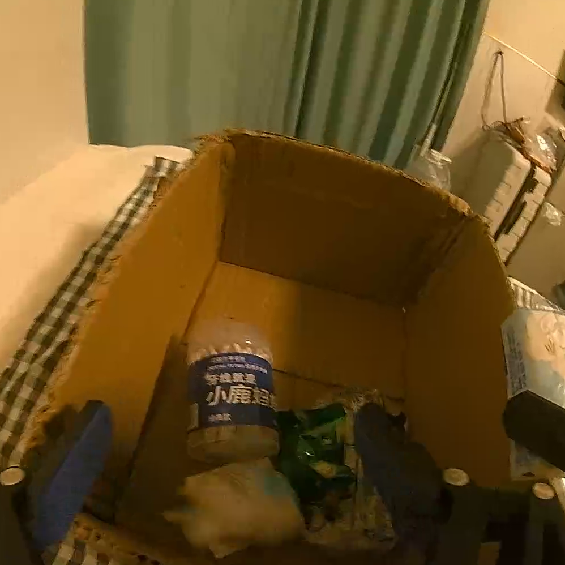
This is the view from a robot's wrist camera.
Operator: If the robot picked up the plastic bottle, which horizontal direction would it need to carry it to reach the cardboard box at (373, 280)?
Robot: Right.
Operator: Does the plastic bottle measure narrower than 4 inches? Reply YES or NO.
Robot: YES.
